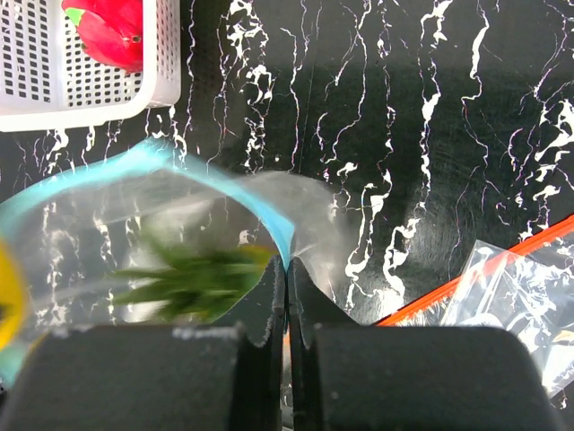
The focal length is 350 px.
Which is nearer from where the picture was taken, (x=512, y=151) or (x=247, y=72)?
(x=512, y=151)

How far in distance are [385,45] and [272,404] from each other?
379 mm

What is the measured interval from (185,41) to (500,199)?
397 mm

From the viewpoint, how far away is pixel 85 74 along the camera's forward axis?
0.465 meters

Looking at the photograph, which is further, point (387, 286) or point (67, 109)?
point (67, 109)

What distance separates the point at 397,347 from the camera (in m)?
0.033

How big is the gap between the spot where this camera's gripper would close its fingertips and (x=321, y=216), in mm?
245

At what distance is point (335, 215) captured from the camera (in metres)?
0.386

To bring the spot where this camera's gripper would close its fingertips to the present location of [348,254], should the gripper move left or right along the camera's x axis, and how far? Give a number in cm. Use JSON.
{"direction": "right", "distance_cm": 6.5}

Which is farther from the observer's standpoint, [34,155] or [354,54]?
[34,155]

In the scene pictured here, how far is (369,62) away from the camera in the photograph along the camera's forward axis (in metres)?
0.366

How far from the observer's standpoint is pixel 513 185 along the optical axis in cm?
33.6

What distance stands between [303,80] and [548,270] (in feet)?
1.026

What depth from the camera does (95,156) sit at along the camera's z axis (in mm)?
474

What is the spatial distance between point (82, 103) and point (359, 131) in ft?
1.216

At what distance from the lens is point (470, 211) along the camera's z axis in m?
0.348

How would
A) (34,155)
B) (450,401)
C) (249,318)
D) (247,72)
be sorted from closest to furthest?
(450,401) < (249,318) < (247,72) < (34,155)

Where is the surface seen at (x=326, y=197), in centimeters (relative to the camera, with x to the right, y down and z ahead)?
(3.9, -2.5, 38.8)

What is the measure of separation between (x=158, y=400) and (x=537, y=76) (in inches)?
16.13

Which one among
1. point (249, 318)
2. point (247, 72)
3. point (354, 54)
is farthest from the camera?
point (247, 72)

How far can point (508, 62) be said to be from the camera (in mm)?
331

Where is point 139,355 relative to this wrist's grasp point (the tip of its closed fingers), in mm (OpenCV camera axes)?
(-12, -7, -117)

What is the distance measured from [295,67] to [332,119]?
0.073 meters

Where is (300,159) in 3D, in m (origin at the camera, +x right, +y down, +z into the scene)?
(0.011, -0.067, 0.394)

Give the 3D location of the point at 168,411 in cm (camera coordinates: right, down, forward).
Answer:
(-1.0, 1.6, 3.0)

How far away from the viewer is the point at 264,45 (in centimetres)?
39.8

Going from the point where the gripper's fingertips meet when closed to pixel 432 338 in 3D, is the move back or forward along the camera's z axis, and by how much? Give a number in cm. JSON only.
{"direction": "back", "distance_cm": 11.6}
